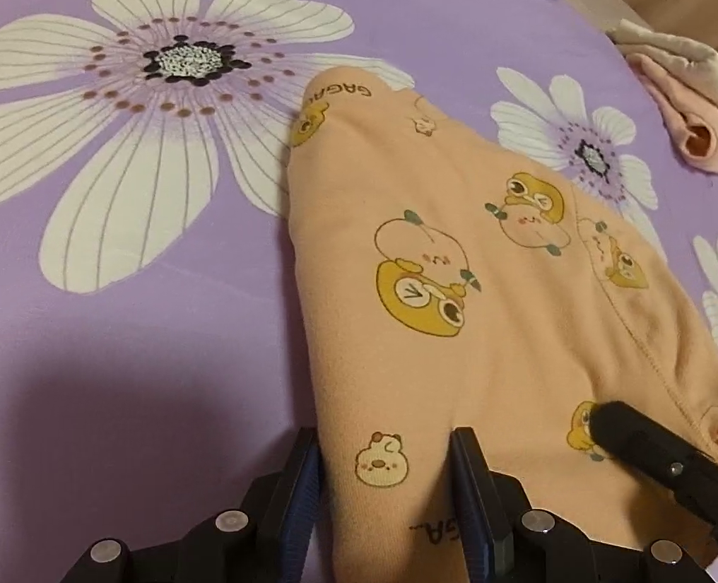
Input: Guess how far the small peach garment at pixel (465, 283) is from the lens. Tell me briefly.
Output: Roughly 147 millimetres.
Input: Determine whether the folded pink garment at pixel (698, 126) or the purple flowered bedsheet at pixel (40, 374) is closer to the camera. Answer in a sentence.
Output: The purple flowered bedsheet is nearer the lens.
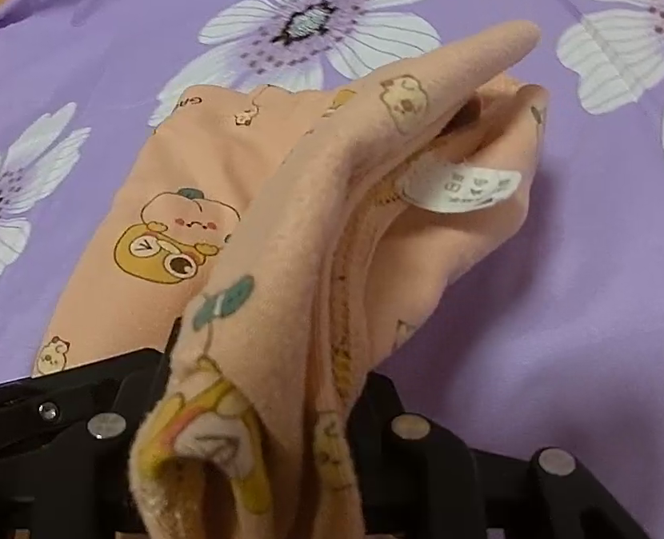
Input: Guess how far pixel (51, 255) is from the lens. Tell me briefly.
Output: Roughly 292 millimetres.
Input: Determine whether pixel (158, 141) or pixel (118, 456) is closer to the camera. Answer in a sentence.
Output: Pixel (118, 456) is nearer the lens.
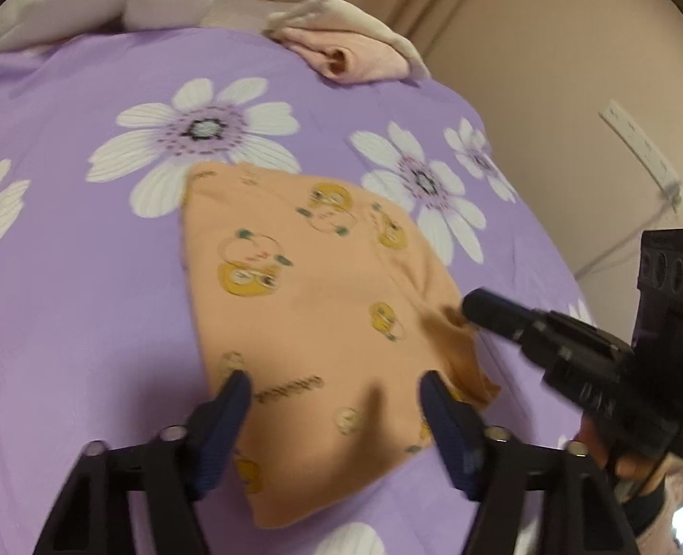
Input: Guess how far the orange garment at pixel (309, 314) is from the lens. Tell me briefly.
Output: Roughly 168 millimetres.
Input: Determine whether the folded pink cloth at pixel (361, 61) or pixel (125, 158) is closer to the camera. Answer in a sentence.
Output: Pixel (125, 158) is nearer the lens.
